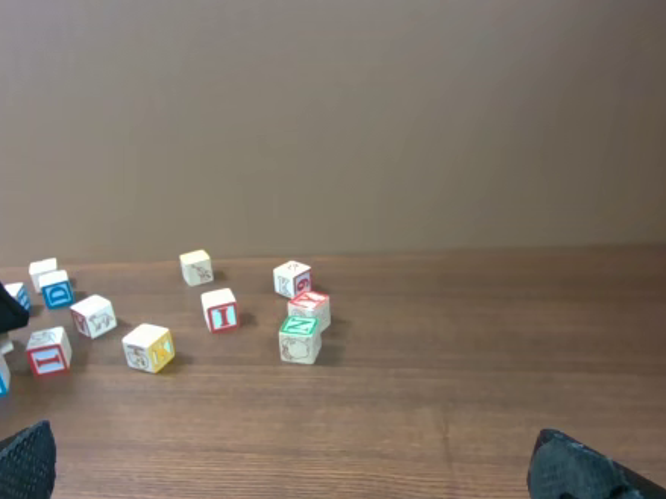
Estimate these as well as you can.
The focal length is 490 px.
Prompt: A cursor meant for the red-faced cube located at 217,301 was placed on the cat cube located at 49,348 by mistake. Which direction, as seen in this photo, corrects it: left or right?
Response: Right

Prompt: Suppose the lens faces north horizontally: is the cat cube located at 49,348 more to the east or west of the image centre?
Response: West

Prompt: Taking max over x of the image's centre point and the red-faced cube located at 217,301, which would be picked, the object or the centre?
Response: The centre

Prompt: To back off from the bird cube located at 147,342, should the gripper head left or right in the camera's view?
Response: Right

